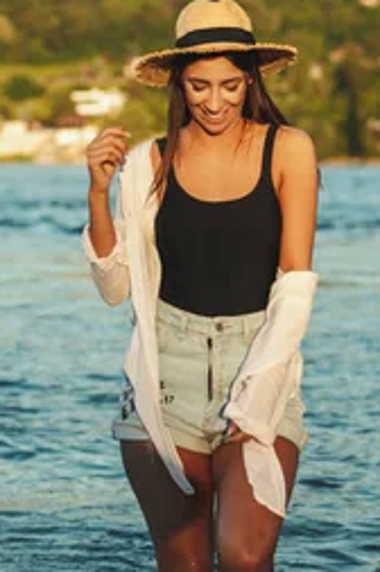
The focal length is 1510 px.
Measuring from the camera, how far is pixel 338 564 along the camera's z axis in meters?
8.43

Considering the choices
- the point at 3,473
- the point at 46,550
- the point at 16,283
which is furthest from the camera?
the point at 16,283

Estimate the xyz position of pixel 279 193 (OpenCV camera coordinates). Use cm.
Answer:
(32, -33, 534)

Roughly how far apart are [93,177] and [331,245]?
3672 cm

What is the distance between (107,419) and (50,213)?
46.7m

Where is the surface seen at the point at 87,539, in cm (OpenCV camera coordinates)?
(-61, 150, 897)

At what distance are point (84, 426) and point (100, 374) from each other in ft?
11.2

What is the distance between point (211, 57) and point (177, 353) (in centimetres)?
106

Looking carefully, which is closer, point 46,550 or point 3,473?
point 46,550

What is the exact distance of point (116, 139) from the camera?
530 centimetres

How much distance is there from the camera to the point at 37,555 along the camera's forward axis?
28.1 ft

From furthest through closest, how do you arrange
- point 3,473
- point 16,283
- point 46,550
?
point 16,283
point 3,473
point 46,550

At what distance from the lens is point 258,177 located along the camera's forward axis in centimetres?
531

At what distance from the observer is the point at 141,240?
537 cm

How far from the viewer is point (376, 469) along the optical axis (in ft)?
36.5

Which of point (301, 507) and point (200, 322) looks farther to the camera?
point (301, 507)

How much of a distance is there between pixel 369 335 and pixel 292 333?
15.0 meters

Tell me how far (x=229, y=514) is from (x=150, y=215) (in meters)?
1.10

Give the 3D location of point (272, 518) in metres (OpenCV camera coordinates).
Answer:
(0.29, 0.81, 5.22)

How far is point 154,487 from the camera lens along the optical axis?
5407 mm

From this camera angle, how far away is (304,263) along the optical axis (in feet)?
17.3

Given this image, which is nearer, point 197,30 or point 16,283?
point 197,30

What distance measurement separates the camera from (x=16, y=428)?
12669mm
